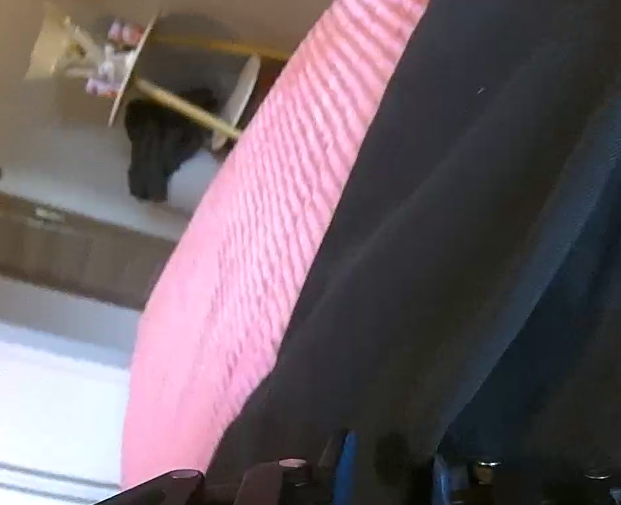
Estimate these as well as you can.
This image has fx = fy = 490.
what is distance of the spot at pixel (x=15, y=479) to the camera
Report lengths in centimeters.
Estimated at 135.8 centimeters.
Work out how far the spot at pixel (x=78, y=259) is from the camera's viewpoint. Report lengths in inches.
Its depth is about 124.0 inches.
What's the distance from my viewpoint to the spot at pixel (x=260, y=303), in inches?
Close to 13.5 inches.
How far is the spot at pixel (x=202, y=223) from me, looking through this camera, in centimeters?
It's about 58.9 centimeters away.
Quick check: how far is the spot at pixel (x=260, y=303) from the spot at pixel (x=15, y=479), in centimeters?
157.1 centimeters
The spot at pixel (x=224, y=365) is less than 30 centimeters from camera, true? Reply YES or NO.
NO
